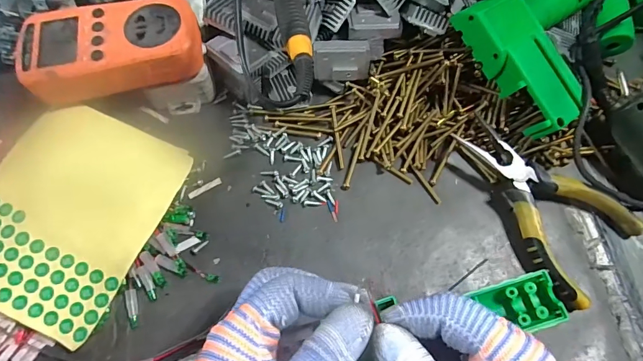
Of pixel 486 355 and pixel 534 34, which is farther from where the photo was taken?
pixel 534 34

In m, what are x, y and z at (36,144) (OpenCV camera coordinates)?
(-0.224, -0.029, 0.315)

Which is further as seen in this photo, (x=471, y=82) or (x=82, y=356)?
(x=471, y=82)

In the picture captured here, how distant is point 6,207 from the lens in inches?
11.51

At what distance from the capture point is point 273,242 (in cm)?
30.2

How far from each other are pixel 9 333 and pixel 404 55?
359 mm

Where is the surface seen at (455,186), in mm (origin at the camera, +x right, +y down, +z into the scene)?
(109, 5, 320)

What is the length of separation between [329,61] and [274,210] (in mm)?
130

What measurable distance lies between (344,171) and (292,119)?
0.065 meters

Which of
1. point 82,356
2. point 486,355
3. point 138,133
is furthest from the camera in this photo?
point 138,133

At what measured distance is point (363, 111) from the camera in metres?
0.336

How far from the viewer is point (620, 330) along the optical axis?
0.280 m

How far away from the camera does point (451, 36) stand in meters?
0.328

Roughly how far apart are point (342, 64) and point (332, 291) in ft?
0.644

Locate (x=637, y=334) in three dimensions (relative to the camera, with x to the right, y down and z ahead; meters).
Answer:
(0.225, 0.109, 0.278)

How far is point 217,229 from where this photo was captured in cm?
30.8

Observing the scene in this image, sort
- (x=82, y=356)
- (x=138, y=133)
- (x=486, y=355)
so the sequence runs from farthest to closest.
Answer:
(x=138, y=133)
(x=82, y=356)
(x=486, y=355)

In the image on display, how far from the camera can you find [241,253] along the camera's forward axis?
300 millimetres

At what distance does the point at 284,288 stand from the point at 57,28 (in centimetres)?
26.9

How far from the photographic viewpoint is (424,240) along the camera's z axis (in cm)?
30.2

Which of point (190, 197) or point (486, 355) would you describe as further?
point (190, 197)

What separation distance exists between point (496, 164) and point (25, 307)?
13.77 inches

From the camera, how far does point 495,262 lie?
0.966 feet
